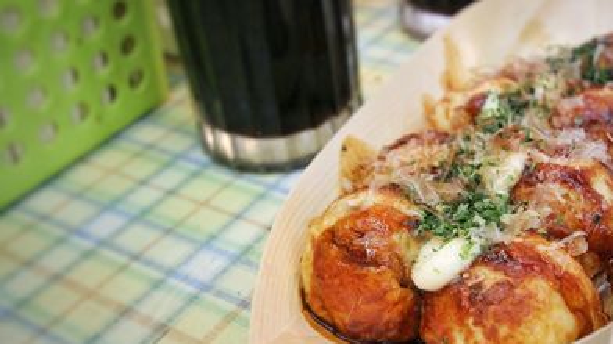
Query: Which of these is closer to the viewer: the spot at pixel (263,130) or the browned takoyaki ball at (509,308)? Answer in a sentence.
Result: In the depth comparison of the spot at pixel (263,130) and the browned takoyaki ball at (509,308), the closer one is the browned takoyaki ball at (509,308).
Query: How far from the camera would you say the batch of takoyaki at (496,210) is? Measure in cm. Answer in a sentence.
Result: Relative to the camera, the batch of takoyaki at (496,210) sits at a depth of 27.1 cm.
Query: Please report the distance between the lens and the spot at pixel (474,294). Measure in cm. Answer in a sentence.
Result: Looking through the camera, the spot at pixel (474,294) is about 24.9 cm away.
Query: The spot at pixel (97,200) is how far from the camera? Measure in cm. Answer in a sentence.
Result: The distance from the camera to the spot at pixel (97,200) is 36.0 cm.
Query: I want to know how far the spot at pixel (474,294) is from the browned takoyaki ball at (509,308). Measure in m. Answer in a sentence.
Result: The Euclidean distance from the spot at pixel (474,294) to the browned takoyaki ball at (509,308) measures 0.009 m.
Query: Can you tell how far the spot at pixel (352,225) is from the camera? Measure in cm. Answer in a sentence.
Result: The camera is separated from the spot at pixel (352,225) by 26.5 cm.
